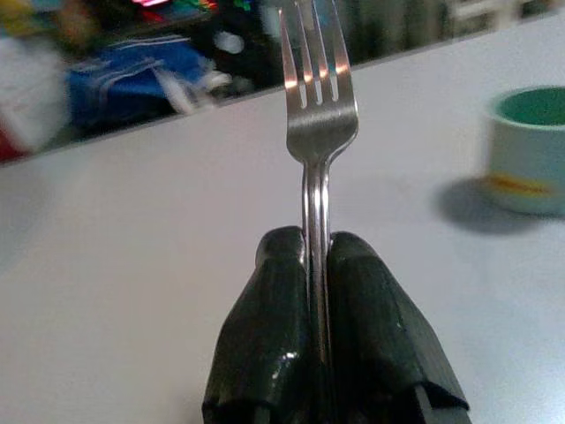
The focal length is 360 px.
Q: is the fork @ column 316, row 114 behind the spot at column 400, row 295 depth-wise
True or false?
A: true
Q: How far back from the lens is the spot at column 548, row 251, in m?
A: 0.26 meters.
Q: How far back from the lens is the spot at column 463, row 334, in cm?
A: Approximately 22 centimeters.
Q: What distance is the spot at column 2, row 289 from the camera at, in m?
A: Approximately 0.36 meters.
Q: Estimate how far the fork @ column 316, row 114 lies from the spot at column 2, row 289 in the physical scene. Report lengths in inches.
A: approx 16 inches
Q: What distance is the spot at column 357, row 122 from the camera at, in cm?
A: 12 centimeters, roughly.
